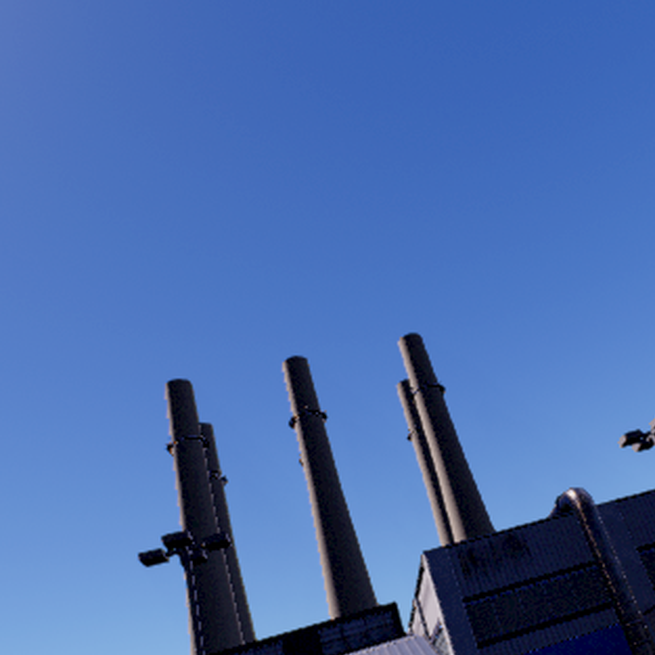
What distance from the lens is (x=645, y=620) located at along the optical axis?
79.2 feet

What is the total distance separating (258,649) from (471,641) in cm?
1480

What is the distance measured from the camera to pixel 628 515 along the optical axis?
2706 centimetres

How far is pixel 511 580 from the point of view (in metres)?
25.9

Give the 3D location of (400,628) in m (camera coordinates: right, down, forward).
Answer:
(3.95, 16.77, 34.57)

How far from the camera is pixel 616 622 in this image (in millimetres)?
24189

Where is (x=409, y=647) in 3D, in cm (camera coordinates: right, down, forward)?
(381, 1544, 2978)

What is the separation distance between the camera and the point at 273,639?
34.9 meters

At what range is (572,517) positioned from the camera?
2724 centimetres

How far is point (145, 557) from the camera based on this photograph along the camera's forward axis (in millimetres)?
19509

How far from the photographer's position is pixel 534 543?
26739mm

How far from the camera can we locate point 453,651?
79.6ft

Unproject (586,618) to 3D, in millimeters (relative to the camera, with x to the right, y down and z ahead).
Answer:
(10571, 12086, 24639)

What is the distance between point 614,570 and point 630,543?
222 cm
